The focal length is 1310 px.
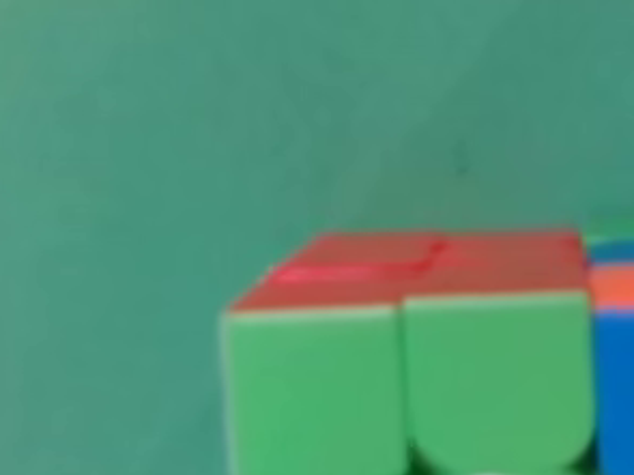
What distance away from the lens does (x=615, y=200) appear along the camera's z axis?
181mm

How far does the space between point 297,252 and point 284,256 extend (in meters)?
0.01

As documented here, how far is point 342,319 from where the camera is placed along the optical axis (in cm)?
13.0

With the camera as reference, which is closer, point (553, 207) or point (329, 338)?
point (329, 338)

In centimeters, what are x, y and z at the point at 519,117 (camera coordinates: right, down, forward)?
(2.8, -1.7, 18.1)

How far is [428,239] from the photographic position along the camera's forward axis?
0.18 m

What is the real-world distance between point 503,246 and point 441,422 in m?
0.04

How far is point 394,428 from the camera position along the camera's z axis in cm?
13.0

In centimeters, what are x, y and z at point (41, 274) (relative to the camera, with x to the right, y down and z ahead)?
(-4.0, 0.5, 19.0)

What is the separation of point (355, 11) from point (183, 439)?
0.07m

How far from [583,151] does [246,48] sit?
4.9cm

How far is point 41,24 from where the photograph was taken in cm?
18.6

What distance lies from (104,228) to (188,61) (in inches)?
1.06

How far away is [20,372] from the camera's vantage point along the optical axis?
0.19 m

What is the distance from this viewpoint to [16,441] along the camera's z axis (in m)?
0.19

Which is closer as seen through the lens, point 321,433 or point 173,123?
point 321,433

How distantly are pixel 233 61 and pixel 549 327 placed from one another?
0.244ft

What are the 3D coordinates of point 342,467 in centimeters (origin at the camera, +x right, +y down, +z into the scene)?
(0.3, 2.3, 13.1)

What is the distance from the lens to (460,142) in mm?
182

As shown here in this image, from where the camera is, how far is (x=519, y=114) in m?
0.18

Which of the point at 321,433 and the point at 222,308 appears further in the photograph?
the point at 222,308
